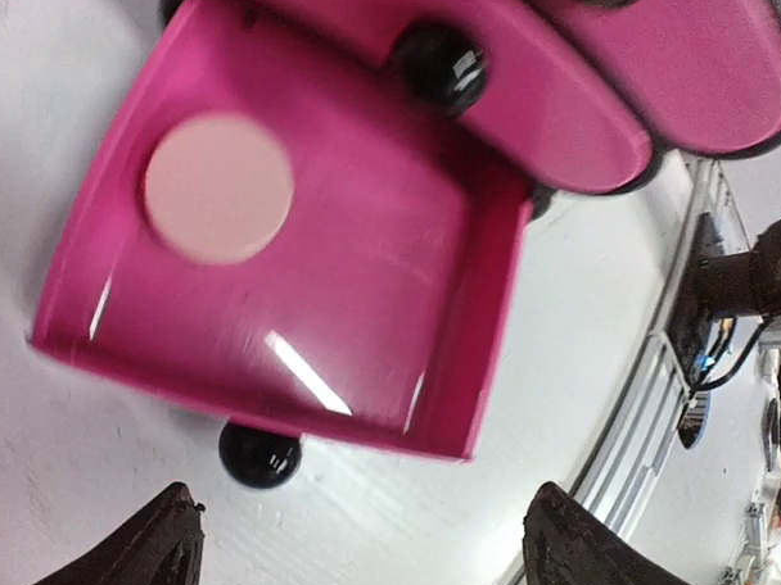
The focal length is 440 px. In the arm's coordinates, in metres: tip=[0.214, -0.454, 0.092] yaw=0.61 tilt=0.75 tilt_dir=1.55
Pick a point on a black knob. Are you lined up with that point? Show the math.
Black knob: pixel (260, 452)
Going straight down, the gripper lands at: (288, 460)
Offset right in the picture ~ -0.010 m
Offset up in the picture ~ 0.003 m
Picture right, in the arm's axes = (cos(yaw), sin(yaw)) = (cos(0.61), sin(0.61)) = (0.820, 0.573)
Picture up, in the arm's axes = (-sin(yaw), cos(yaw)) = (-0.573, 0.820)
Move = offset right * picture right + offset up * picture up = -0.010 * (0.820, 0.573) + 0.003 * (-0.573, 0.820) = (-0.010, -0.003) m
Goal = tip + move = (0.214, -0.454) + (-0.010, -0.003) = (0.204, -0.457) m
Distance to move = sqrt((-0.010)**2 + (-0.003)**2) = 0.010 m
Lined up (within 0.02 m)? 0.010 < 0.02, so yes
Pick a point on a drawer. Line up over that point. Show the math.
Drawer: pixel (328, 281)
Going straight down, the gripper lands at: (288, 460)
Offset right in the picture ~ 0.026 m
Offset up in the picture ~ 0.067 m
Picture right, in the arm's axes = (cos(yaw), sin(yaw)) = (cos(0.61), sin(0.61)) = (0.820, 0.573)
Picture up, in the arm's axes = (-sin(yaw), cos(yaw)) = (-0.573, 0.820)
Move = offset right * picture right + offset up * picture up = 0.026 * (0.820, 0.573) + 0.067 * (-0.573, 0.820) = (-0.017, 0.070) m
Goal = tip + move = (0.214, -0.454) + (-0.017, 0.070) = (0.197, -0.384) m
Distance to move = sqrt((-0.017)**2 + 0.070**2) = 0.072 m
Already lined up (within 0.02 m)? 0.072 >= 0.02, so no
